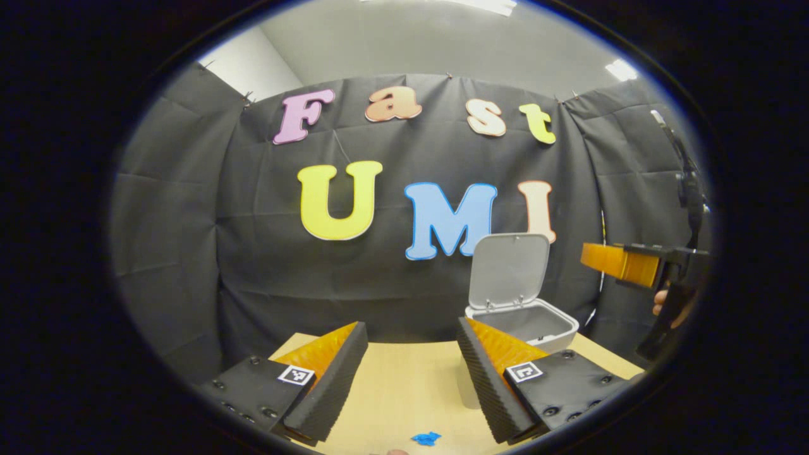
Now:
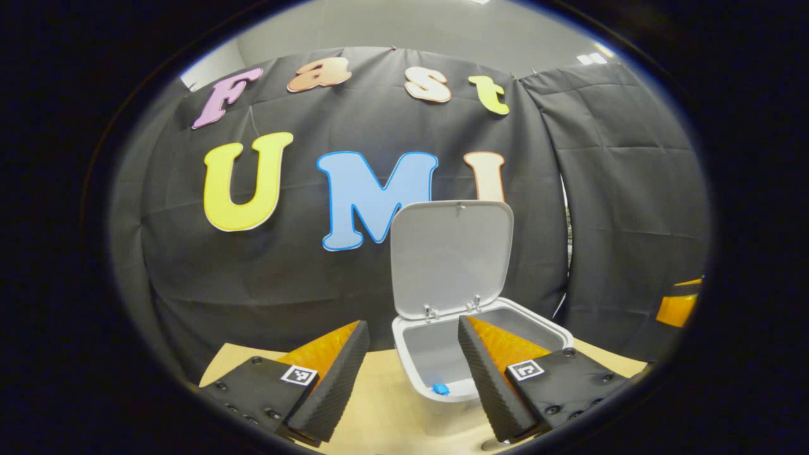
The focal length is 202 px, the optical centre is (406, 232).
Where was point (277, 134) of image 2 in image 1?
[367, 163]
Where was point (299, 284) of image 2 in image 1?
[382, 284]
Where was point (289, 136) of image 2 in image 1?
[379, 166]
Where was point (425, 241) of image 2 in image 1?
[491, 259]
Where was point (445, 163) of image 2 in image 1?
[502, 192]
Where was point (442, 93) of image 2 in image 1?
[498, 126]
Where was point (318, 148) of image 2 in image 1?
[402, 177]
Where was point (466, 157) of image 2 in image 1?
[520, 186]
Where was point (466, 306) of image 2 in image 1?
[513, 303]
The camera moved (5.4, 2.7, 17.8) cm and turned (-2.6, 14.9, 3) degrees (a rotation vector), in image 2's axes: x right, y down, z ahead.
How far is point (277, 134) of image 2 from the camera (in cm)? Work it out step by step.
Match in image 1: (367, 163)
Lens distortion: too large to triangulate
Depth: about 48.6 cm
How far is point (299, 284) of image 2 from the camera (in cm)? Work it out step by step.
Match in image 1: (382, 284)
Lens distortion: too large to triangulate
Depth: about 54.2 cm
